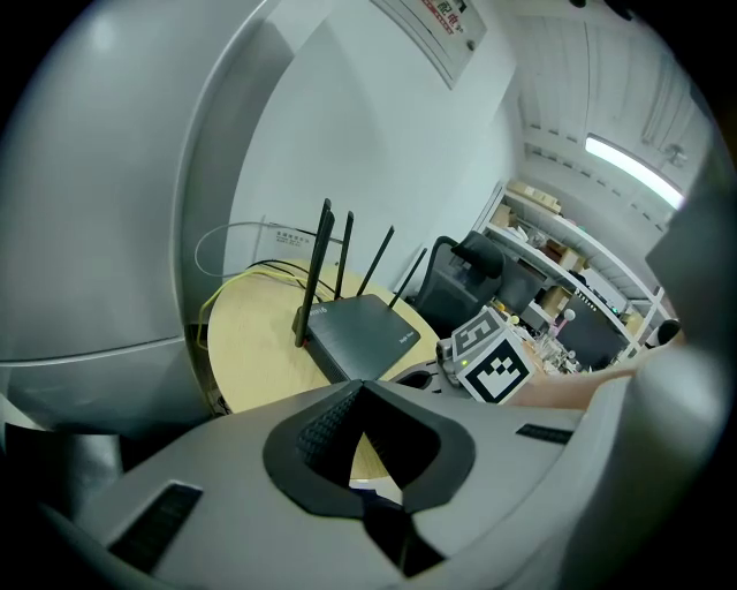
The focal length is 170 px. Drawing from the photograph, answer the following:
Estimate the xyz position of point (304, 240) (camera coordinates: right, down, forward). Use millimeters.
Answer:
(-206, -169, 551)

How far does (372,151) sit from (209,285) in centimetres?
71.1

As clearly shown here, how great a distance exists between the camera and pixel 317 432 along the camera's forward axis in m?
0.061

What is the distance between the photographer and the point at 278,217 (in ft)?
1.549

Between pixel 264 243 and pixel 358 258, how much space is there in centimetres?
40.2

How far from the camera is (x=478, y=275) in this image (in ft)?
3.178

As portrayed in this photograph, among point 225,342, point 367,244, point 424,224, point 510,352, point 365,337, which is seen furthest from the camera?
point 424,224

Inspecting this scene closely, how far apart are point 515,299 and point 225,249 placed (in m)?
1.989

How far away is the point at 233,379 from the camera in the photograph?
7.03 inches

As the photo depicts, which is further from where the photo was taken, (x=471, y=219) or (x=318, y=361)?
(x=471, y=219)

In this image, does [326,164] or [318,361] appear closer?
[318,361]

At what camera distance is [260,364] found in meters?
0.218

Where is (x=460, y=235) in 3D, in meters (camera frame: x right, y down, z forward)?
(0.977, -0.576, 1.640)

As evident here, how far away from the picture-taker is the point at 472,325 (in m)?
0.184

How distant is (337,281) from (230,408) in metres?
0.284

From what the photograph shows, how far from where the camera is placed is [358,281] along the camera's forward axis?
2.050 feet

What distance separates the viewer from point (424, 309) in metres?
1.012

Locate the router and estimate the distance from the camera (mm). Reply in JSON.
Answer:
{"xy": [363, 328], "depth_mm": 331}
